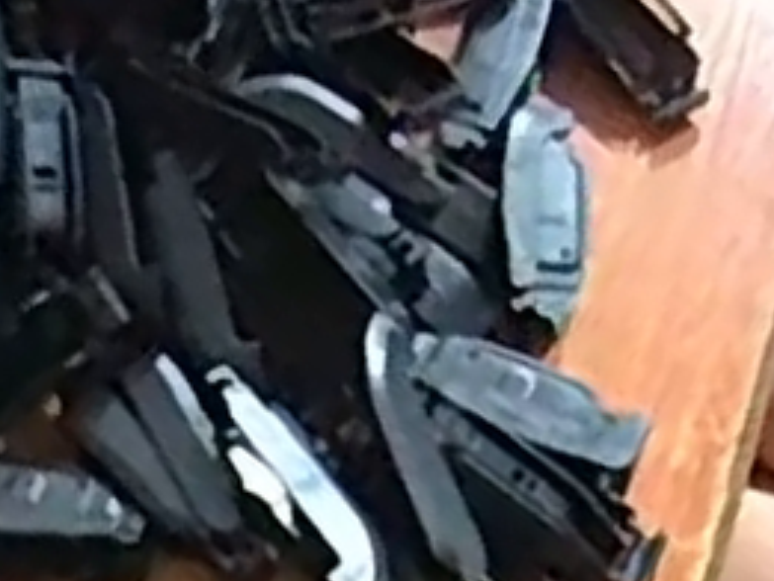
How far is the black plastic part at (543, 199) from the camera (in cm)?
36.1
